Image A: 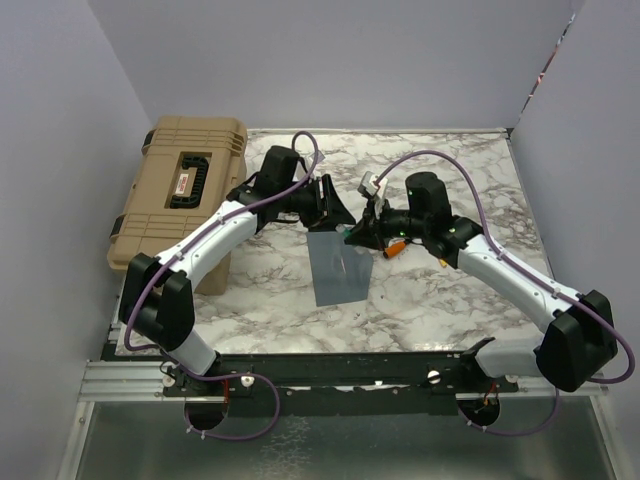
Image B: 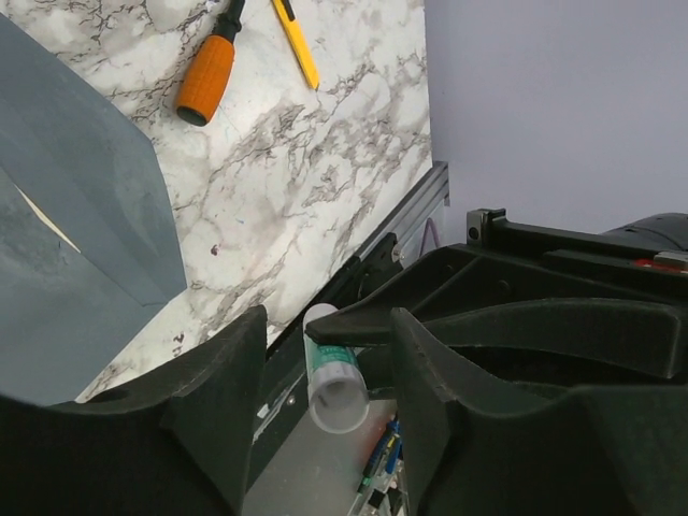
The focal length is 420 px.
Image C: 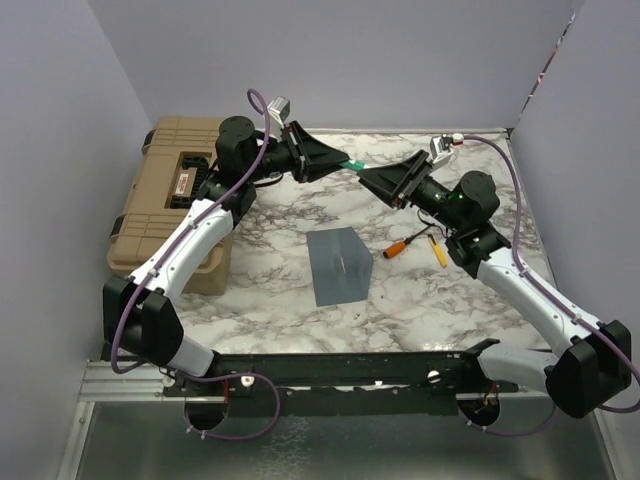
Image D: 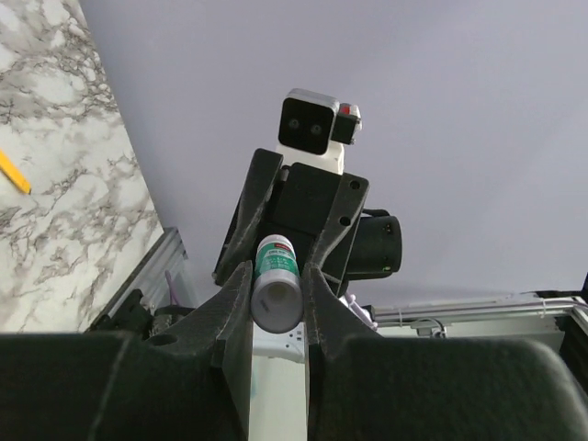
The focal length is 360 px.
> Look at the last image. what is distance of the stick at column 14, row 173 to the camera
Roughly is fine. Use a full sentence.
The camera is separated from the stick at column 14, row 173 by 18 inches.
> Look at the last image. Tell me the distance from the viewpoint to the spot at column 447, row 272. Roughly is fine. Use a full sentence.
The picture puts the spot at column 447, row 272 at a depth of 34 inches.
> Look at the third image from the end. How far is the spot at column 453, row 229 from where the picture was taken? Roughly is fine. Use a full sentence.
The camera is separated from the spot at column 453, row 229 by 33 inches.
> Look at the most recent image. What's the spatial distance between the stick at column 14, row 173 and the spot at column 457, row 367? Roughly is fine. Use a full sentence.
From the stick at column 14, row 173 to the spot at column 457, row 367 it is 22 inches.
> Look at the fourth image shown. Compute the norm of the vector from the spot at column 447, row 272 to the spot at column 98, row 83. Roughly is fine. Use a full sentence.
In the real scene, the spot at column 447, row 272 and the spot at column 98, row 83 are separated by 33 inches, point to point.
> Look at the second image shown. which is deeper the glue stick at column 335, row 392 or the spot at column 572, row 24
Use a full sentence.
Between the glue stick at column 335, row 392 and the spot at column 572, row 24, the object deeper in the scene is the spot at column 572, row 24.
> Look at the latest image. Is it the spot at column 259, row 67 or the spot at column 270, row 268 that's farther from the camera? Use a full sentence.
Of the spot at column 259, row 67 and the spot at column 270, row 268, the more remote from the camera is the spot at column 259, row 67.
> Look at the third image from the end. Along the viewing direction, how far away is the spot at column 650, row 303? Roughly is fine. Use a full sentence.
The depth at the spot at column 650, row 303 is 5 inches.
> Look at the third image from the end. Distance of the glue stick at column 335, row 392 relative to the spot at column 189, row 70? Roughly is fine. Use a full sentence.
The distance separating the spot at column 189, row 70 and the glue stick at column 335, row 392 is roughly 10 inches.
